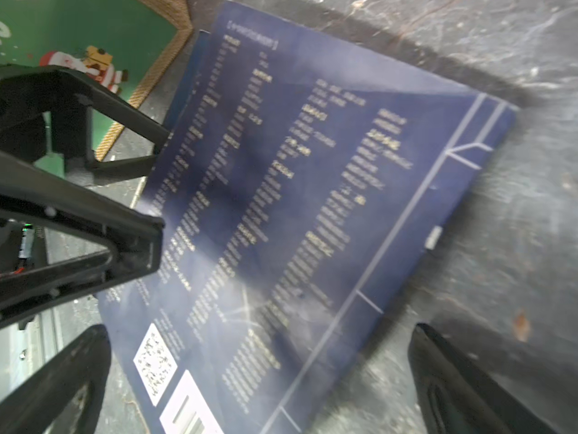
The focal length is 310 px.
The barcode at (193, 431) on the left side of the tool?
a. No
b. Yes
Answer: b. Yes
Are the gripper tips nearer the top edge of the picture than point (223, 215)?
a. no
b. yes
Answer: a. no
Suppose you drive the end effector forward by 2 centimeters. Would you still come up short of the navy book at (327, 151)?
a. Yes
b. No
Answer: a. Yes
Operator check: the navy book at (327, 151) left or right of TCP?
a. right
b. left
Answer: a. right
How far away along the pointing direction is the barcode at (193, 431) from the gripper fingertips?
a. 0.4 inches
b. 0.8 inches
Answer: a. 0.4 inches
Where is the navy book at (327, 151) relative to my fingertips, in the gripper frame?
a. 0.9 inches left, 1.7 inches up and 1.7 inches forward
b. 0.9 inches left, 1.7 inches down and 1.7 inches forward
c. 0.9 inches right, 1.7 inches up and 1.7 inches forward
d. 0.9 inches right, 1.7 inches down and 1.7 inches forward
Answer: c. 0.9 inches right, 1.7 inches up and 1.7 inches forward
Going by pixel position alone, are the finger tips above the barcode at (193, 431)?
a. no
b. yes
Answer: b. yes
